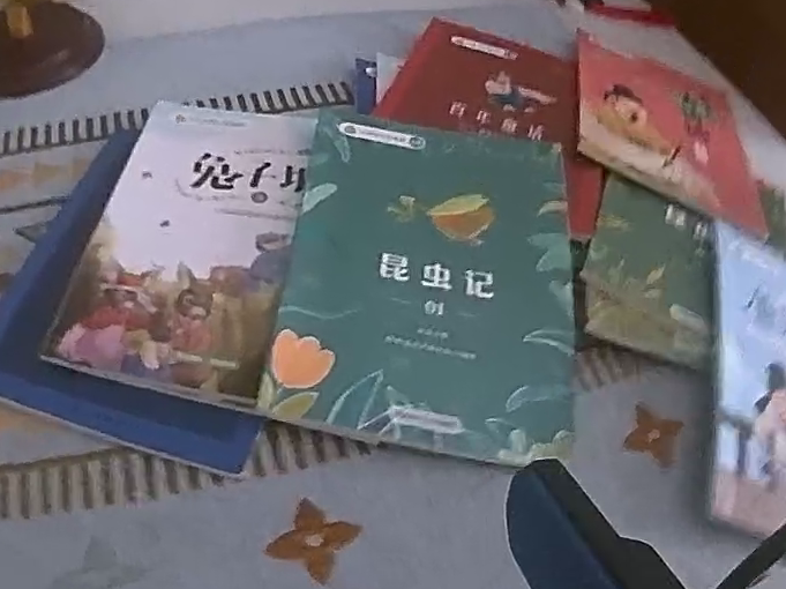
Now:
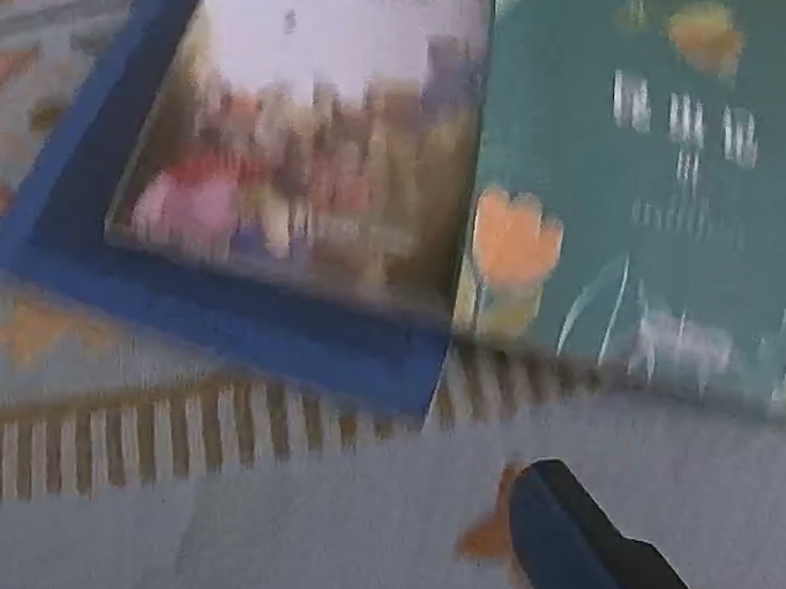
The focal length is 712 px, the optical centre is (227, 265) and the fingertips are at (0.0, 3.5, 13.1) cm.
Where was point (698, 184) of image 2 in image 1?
[442, 320]
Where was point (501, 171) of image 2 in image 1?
[294, 320]
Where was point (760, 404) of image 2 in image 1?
[488, 460]
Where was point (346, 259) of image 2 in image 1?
[193, 376]
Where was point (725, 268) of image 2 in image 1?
[459, 373]
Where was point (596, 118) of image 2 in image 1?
[367, 282]
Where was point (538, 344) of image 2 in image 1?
[313, 425]
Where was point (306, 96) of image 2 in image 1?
[172, 275]
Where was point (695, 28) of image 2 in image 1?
[452, 214]
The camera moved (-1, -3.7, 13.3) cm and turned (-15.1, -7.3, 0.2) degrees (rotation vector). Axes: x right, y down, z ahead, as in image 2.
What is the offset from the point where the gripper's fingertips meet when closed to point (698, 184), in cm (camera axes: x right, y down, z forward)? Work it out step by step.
Same point in image 1: (442, 320)
Lens distortion: too large to triangulate
Depth by eye ≈ 21.6 cm
Right of the camera ≈ 17.1 cm
Down from the camera ≈ -3.0 cm
Offset = (right, down, depth) - fingertips = (17.1, -3.0, 21.6) - (0.0, 3.5, 13.1) = (17.1, -6.5, 8.5) cm
Would closing now pinch that exact spot? no
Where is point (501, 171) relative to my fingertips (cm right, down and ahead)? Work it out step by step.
Same point in image 1: (294, 320)
Lens distortion: too large to triangulate
Depth by eye ≈ 22.2 cm
Right of the camera ≈ 9.1 cm
Down from the camera ≈ -3.1 cm
Offset = (right, down, depth) - fingertips = (9.1, -3.1, 22.2) - (0.0, 3.5, 13.1) = (9.1, -6.6, 9.1) cm
Would closing now pinch that exact spot? no
